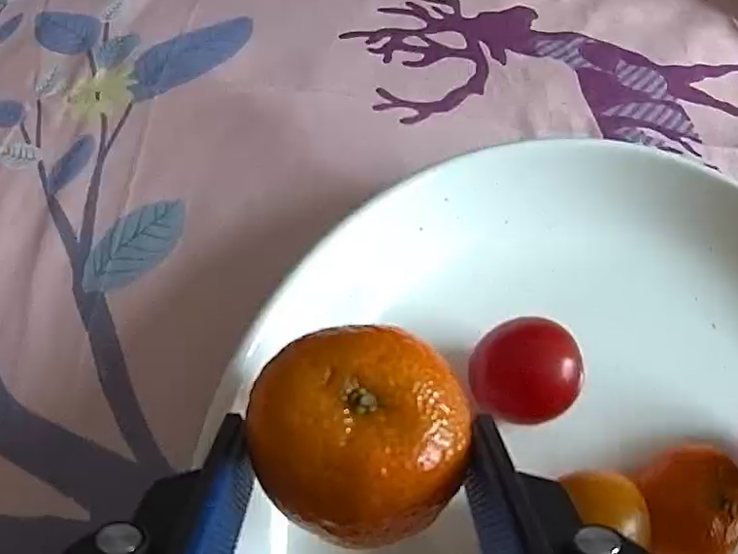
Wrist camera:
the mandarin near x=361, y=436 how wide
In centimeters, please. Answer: 4.1 centimeters
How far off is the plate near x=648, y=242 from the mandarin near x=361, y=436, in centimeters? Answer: 14.6 centimeters
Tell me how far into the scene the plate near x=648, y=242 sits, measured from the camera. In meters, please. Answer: 0.194 meters
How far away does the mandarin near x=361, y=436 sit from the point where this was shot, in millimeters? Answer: 99 millimeters
